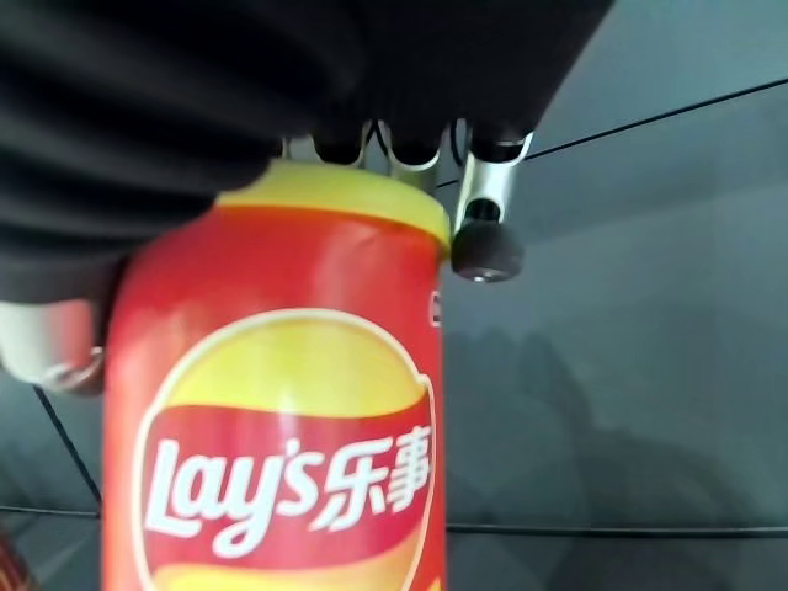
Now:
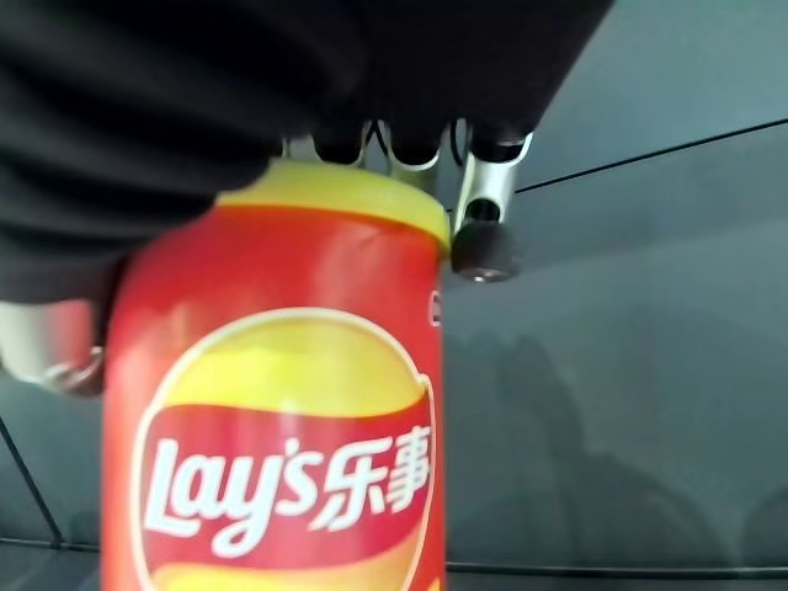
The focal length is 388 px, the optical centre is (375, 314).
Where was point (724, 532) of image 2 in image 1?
[741, 495]
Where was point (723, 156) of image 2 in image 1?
out of view
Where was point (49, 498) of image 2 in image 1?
[94, 470]
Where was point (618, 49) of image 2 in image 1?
out of view
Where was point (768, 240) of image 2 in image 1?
out of view
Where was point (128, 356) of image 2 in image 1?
on the gripper
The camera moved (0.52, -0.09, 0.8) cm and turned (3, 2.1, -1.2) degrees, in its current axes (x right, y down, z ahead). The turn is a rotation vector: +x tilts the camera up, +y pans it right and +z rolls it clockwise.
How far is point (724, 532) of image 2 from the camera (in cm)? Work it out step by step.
In image 1: (741, 495)
Lens distortion: small
Corrected for the turn = (741, 495) rotated by (-3, -2.1, 1.2) degrees = (720, 521)
Disparity in y = 521 - 532 = -11 px
Pixels from centre = 521 - 314 = 207 px
Depth = (focal length * move down - pixels from centre * move ahead) / disparity = (388 * (-0.09) - 207 * 0.8) / (-11) = (-34.92 - 165.6) / (-11) = -200.52 / (-11) = 18.2 cm
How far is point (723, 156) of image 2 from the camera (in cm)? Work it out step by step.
In image 1: out of view, so can't triangulate
Depth by eye ~ 14.4 cm
